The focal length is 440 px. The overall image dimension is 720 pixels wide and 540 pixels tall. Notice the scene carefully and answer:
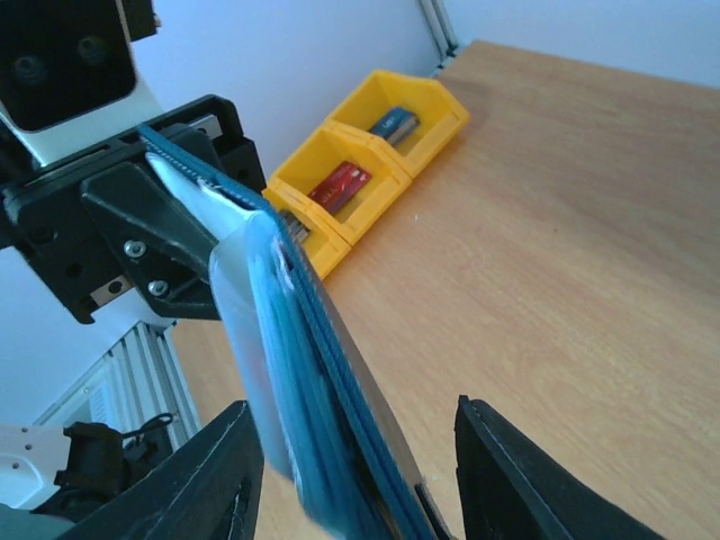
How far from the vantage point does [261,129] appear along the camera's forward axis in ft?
2.315

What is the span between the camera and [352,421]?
79mm

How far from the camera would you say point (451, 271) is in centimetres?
51.3

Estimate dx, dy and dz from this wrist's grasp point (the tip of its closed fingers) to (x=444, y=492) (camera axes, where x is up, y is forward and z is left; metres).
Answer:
(-0.167, 0.297, -0.078)

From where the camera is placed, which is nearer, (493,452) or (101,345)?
(493,452)

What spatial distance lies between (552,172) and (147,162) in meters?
0.477

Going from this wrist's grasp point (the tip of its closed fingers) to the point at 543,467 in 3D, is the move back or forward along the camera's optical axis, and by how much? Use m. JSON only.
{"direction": "back", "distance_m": 0.033}

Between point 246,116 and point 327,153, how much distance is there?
137 millimetres

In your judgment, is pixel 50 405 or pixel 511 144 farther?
pixel 50 405

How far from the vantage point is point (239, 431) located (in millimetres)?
78

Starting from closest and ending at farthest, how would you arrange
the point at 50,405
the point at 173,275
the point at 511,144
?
the point at 173,275
the point at 511,144
the point at 50,405

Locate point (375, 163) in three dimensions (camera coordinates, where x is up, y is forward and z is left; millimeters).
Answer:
(142, 610, -25)

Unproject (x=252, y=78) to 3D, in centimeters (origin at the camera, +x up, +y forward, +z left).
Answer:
(28.2, 65.8, 15.6)

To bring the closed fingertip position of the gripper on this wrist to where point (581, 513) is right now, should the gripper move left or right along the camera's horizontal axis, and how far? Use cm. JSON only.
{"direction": "right", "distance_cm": 2.6}

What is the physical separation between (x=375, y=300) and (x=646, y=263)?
28.6 centimetres

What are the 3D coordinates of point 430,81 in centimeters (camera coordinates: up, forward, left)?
(25.2, 59.9, -10.0)

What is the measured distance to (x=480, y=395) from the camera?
1.386 ft

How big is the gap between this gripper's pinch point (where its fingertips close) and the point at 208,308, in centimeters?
9.0

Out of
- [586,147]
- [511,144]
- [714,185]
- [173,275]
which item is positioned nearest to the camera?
[173,275]

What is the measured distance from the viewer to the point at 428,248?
1.798 feet

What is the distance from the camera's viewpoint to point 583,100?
1.809ft

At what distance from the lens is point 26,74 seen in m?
0.133

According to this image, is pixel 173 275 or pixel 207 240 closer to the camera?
pixel 207 240

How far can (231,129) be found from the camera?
0.651 feet

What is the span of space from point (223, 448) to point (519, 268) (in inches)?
17.65

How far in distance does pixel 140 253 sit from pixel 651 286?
42.2 cm

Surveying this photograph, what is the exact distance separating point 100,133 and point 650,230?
464 millimetres
